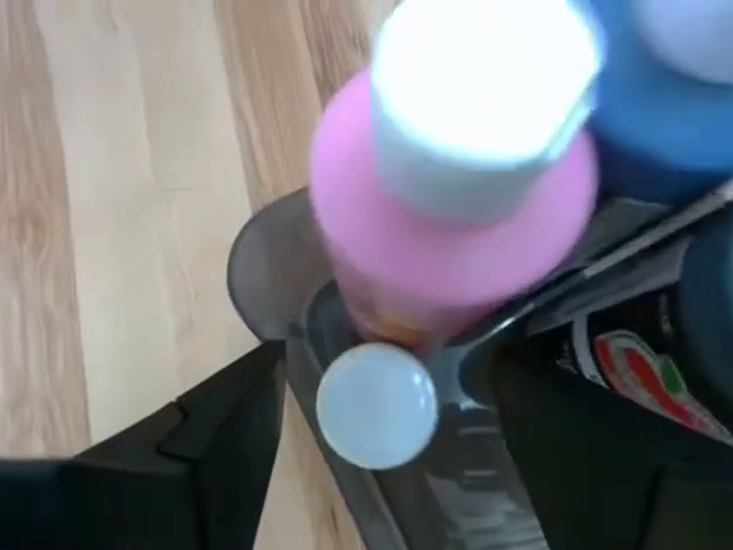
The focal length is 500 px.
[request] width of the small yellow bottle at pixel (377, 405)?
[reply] 1.1 inches.
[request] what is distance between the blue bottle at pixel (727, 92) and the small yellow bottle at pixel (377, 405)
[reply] 3.3 inches.
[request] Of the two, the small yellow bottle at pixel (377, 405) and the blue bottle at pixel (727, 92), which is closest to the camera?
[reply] The blue bottle.
